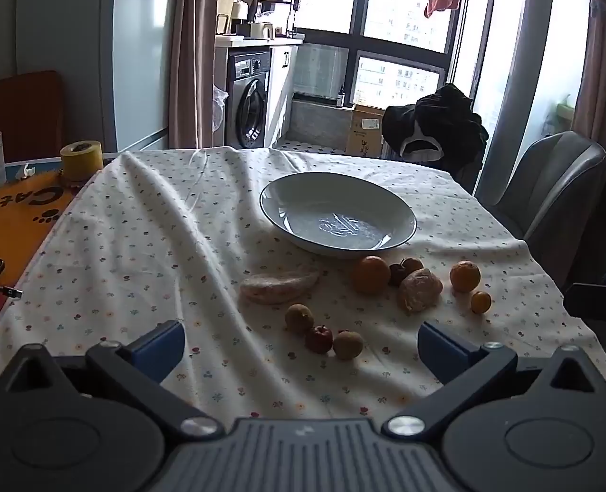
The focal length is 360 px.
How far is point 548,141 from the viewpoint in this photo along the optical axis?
3.552 ft

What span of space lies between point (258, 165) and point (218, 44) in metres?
1.230

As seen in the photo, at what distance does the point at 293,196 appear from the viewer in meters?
0.495

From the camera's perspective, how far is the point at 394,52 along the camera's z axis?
252.0 centimetres

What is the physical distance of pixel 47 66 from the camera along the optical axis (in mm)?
851

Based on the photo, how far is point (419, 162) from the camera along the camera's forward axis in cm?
138.3

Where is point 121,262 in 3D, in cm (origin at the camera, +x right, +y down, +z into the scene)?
(-20.4, 2.0, 36.1)

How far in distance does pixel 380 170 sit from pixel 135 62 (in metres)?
0.871

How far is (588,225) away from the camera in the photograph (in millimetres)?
1117

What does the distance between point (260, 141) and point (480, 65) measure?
1494mm

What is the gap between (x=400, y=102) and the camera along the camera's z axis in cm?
278.5

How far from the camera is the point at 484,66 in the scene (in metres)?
1.672

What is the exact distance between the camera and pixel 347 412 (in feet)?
0.839

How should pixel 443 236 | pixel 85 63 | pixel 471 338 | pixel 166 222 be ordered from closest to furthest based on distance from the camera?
pixel 471 338 < pixel 166 222 < pixel 443 236 < pixel 85 63

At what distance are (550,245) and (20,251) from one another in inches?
52.52

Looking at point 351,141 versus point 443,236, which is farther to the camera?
point 351,141

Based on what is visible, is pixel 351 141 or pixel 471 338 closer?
pixel 471 338

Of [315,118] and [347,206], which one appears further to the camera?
[315,118]

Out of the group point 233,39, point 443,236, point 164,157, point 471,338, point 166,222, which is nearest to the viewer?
point 471,338

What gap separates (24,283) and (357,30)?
115.32 inches

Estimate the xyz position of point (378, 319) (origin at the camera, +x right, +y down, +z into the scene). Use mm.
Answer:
(75, 74, 345)

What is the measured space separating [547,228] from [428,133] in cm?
61.2

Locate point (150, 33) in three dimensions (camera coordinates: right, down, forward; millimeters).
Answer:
(-519, -719, 963)
